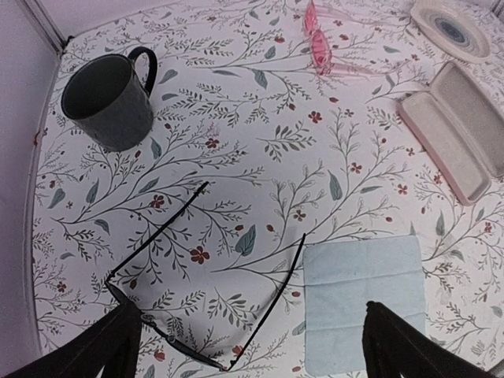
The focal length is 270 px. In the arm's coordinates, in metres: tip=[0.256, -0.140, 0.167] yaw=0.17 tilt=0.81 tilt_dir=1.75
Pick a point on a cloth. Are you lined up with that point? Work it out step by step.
Cloth: at (347, 275)
Going straight down, the gripper lands at: (252, 298)
Error right in the image ≈ 0.096 m
Error up in the image ≈ 0.020 m
Image right, in the arm's axes = (cos(yaw), sin(yaw)) = (cos(0.17), sin(0.17)) = (0.986, 0.169)
Image up, in the arm's axes = (-sin(yaw), cos(yaw)) = (-0.169, 0.986)
Move = error right × image right + error up × image up = 0.096 × (0.986, 0.169) + 0.020 × (-0.169, 0.986) = (0.091, 0.036) m
Goal = tip + move = (0.256, -0.140) + (0.091, 0.036) = (0.347, -0.104) m
Distance to move = √(0.091² + 0.036²) = 0.098 m
Lined up (within 0.02 m)? 0.098 ≥ 0.02, so no
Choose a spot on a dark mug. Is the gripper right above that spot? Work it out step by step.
Dark mug: at (104, 98)
Going straight down, the gripper lands at: (252, 298)
Error right in the image ≈ -0.186 m
Error up in the image ≈ 0.222 m
Image right, in the arm's axes = (cos(yaw), sin(yaw)) = (cos(0.17), sin(0.17)) = (0.986, 0.169)
Image up, in the arm's axes = (-sin(yaw), cos(yaw)) = (-0.169, 0.986)
Move = error right × image right + error up × image up = -0.186 × (0.986, 0.169) + 0.222 × (-0.169, 0.986) = (-0.221, 0.187) m
Goal = tip + move = (0.256, -0.140) + (-0.221, 0.187) = (0.035, 0.047) m
Distance to move = √((-0.221)² + 0.187²) = 0.289 m
Lined up (within 0.02 m)? 0.289 ≥ 0.02, so no
